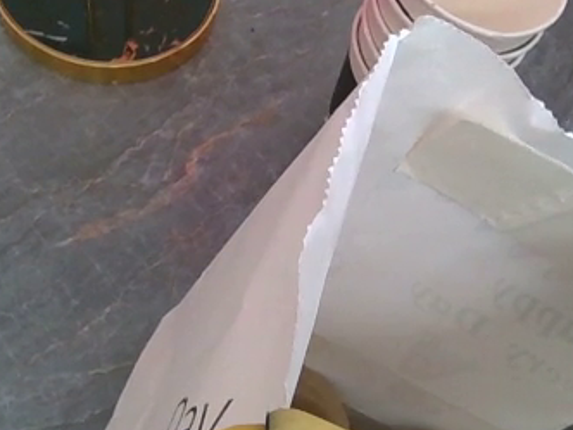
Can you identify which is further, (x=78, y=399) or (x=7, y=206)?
(x=7, y=206)

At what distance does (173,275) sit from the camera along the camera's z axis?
16.10 inches

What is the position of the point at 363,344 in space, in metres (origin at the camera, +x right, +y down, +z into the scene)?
(0.031, 0.052, 0.275)

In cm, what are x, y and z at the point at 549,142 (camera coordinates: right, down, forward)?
(6.2, -1.7, 16.0)

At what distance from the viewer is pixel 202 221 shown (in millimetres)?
427

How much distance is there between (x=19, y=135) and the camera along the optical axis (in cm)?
42.1

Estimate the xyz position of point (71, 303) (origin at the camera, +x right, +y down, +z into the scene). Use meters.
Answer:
(-0.124, 0.051, 0.389)

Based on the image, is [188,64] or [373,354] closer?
[373,354]

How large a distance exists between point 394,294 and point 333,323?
35 mm

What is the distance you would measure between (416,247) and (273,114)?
0.270m

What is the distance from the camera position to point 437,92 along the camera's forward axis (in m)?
0.161

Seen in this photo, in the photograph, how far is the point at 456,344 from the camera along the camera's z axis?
0.253 meters

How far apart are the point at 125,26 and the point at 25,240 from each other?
0.515ft

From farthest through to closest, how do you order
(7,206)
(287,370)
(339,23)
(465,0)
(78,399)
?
1. (339,23)
2. (7,206)
3. (78,399)
4. (465,0)
5. (287,370)

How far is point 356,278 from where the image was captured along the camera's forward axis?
0.781 ft

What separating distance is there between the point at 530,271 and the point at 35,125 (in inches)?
12.95

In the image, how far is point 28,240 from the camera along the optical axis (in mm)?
397

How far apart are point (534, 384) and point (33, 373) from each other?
0.850ft

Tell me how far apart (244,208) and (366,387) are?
17.0 centimetres

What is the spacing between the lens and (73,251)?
40.1 cm

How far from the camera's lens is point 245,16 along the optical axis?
0.499 meters

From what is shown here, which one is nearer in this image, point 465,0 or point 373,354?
point 373,354

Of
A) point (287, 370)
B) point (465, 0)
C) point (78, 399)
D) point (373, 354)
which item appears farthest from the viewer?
point (78, 399)
